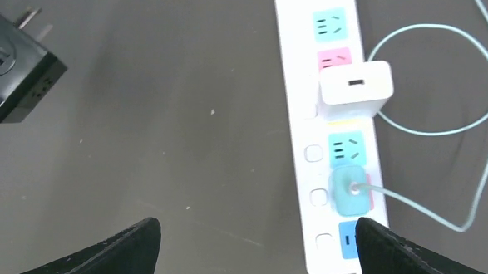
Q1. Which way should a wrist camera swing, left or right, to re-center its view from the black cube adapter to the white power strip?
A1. right

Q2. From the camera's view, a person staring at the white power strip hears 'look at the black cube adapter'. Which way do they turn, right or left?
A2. left

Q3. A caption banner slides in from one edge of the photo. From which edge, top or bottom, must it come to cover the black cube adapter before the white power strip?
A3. top

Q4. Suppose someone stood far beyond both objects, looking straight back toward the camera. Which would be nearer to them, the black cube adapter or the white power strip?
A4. the white power strip

